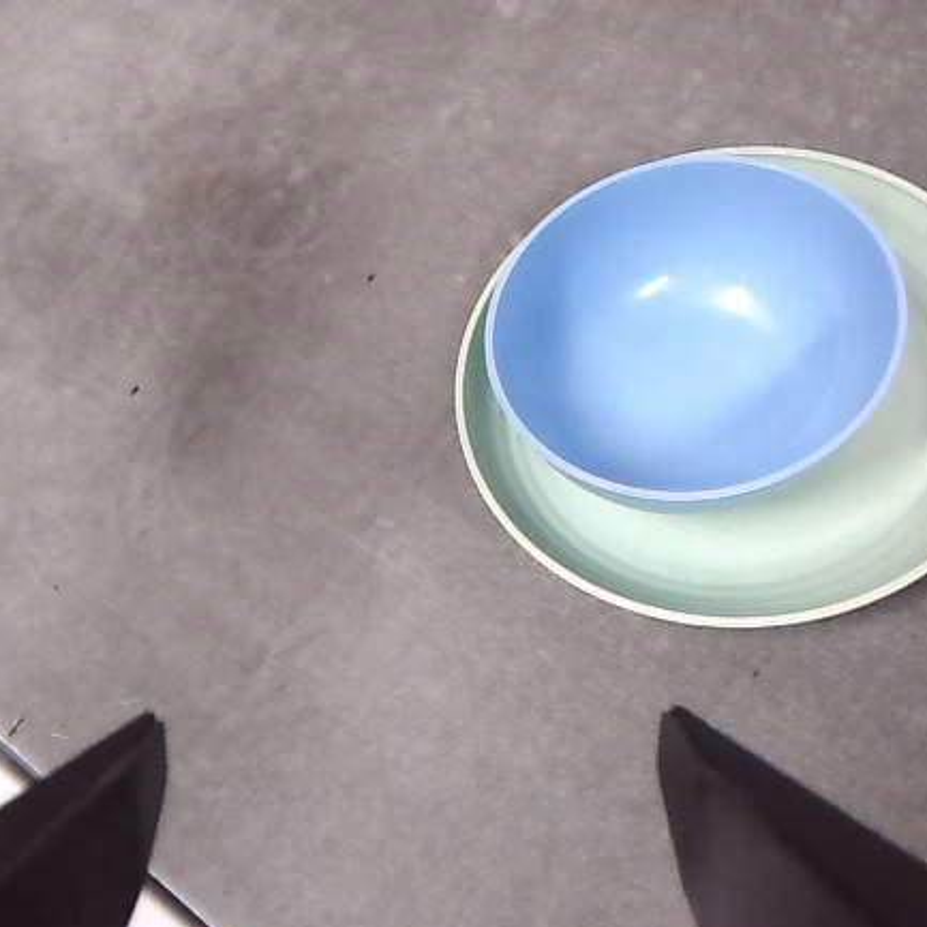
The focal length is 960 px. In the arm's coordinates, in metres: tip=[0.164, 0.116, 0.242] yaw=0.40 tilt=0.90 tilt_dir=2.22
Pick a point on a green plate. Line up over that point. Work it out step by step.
Green plate: pixel (806, 551)
Where the gripper would land: (612, 916)
Gap right in the picture ~ 0.079 m
Gap up in the picture ~ 0.117 m
Picture right, in the arm's axes = (cos(yaw), sin(yaw)) = (cos(0.40), sin(0.40)) = (0.921, 0.389)
Picture up, in the arm's axes = (-sin(yaw), cos(yaw)) = (-0.389, 0.921)
Move = gap right * picture right + gap up * picture up = 0.079 * (0.921, 0.389) + 0.117 * (-0.389, 0.921) = (0.027, 0.138) m
Goal = tip + move = (0.164, 0.116) + (0.027, 0.138) = (0.191, 0.254) m
Length of the move = sqrt(0.027**2 + 0.138**2) = 0.141 m
Lined up already (within 0.02 m)? 0.141 >= 0.02, so no
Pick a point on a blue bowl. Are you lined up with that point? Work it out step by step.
Blue bowl: pixel (701, 315)
Where the gripper would land: (612, 916)
Gap right in the picture ~ 0.056 m
Gap up in the picture ~ 0.223 m
Picture right, in the arm's axes = (cos(yaw), sin(yaw)) = (cos(0.40), sin(0.40)) = (0.921, 0.389)
Picture up, in the arm's axes = (-sin(yaw), cos(yaw)) = (-0.389, 0.921)
Move = gap right * picture right + gap up * picture up = 0.056 * (0.921, 0.389) + 0.223 * (-0.389, 0.921) = (-0.035, 0.227) m
Goal = tip + move = (0.164, 0.116) + (-0.035, 0.227) = (0.129, 0.343) m
Length of the move = sqrt((-0.035)**2 + 0.227**2) = 0.230 m
Lined up (within 0.02 m)? 0.230 >= 0.02, so no
